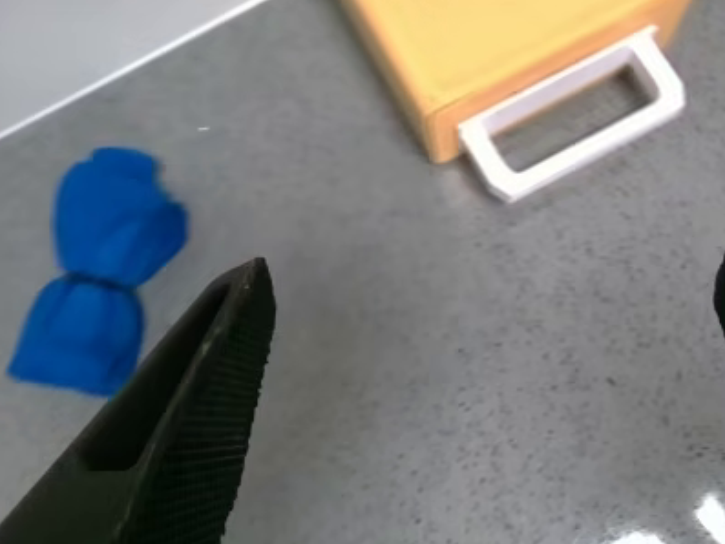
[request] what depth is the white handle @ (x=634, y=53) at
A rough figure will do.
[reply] about 0.40 meters
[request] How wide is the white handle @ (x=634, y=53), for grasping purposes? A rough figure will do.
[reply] about 0.06 meters
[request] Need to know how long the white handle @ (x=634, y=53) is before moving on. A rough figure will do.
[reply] about 0.15 meters
